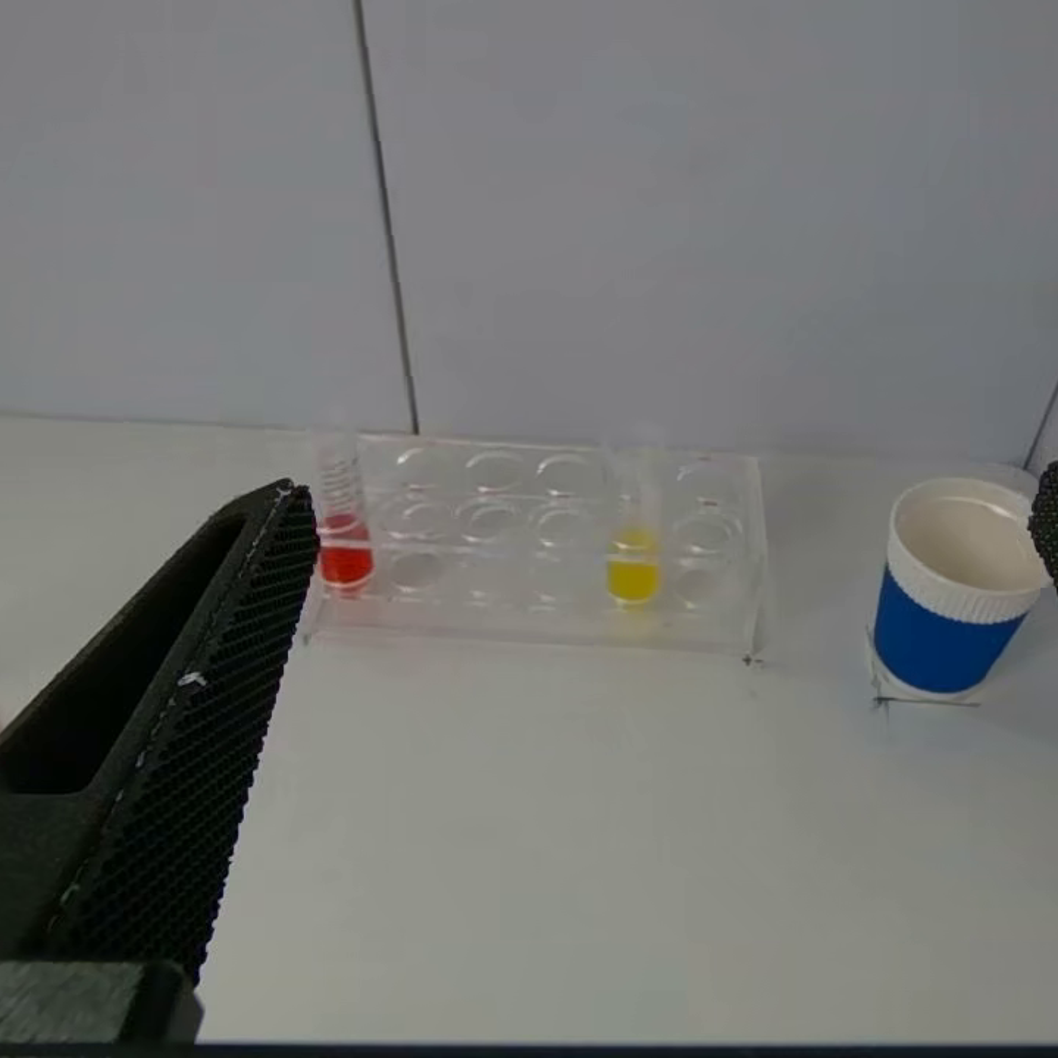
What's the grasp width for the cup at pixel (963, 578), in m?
Around 0.066 metres
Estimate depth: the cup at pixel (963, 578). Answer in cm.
Around 44.9 centimetres
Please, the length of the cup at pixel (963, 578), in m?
Around 0.107 metres
